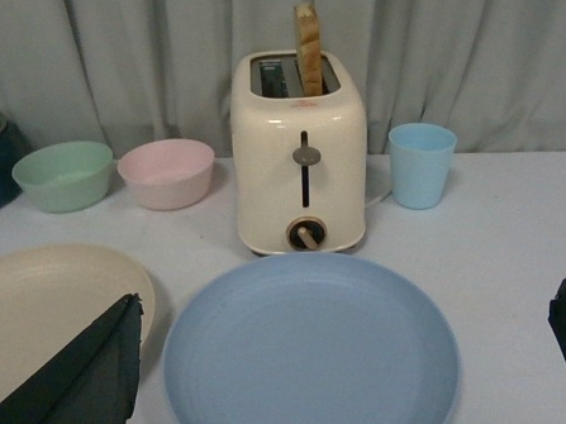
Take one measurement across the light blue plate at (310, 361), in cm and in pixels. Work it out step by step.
True span ≈ 21.8 cm
Edges: (163, 367), (459, 367)
Span in the image = 459 - 163 = 296 px
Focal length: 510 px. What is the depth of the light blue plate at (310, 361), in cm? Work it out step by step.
Distance from the camera = focal length * true span / span in the image = 510 * 21.8 / 296 = 37.6 cm
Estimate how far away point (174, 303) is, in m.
0.47
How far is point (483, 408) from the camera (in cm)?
36.3
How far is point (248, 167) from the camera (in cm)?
46.4
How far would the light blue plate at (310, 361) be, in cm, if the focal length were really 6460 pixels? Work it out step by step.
Distance from the camera = focal length * true span / span in the image = 6460 * 21.8 / 296 = 475.8 cm
